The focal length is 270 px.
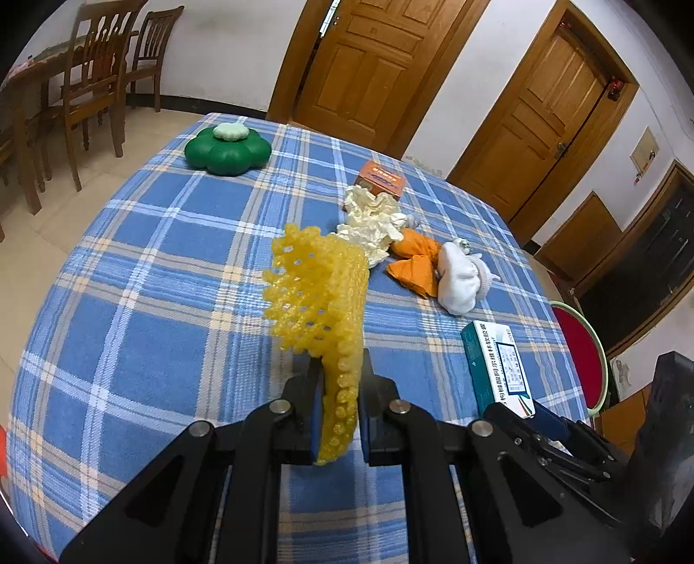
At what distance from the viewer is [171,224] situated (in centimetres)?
17.3

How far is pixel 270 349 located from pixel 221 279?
5.8 centimetres

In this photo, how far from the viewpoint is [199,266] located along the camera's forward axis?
163 millimetres

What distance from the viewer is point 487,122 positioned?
4.313 feet

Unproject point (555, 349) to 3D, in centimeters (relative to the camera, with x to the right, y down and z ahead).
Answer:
(27.4, 8.0, 25.7)

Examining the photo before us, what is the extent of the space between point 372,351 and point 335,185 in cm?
19.6

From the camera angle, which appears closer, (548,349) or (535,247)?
(548,349)

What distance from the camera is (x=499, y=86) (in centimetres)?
109.8

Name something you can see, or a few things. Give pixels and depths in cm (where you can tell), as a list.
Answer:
- orange carton (382, 179): 23.6 cm
- round tabletop (130, 269): 13.9 cm
- crumpled cream wrapper (373, 221): 19.9 cm
- green flower-shaped container (228, 150): 21.8 cm
- yellow foam net (323, 300)
- orange scrap (412, 265): 21.9 cm

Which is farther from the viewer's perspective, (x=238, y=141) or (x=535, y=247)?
(x=535, y=247)

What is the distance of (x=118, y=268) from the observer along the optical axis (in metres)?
0.14

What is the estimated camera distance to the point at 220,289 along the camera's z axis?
6.27 inches

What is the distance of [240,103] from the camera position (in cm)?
146.1

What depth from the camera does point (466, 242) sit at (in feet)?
0.74

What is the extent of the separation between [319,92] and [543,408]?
2.17m

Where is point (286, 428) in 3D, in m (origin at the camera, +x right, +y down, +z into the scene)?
(-0.017, 0.042, 0.070)

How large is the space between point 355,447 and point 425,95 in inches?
70.86

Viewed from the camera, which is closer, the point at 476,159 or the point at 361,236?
the point at 361,236
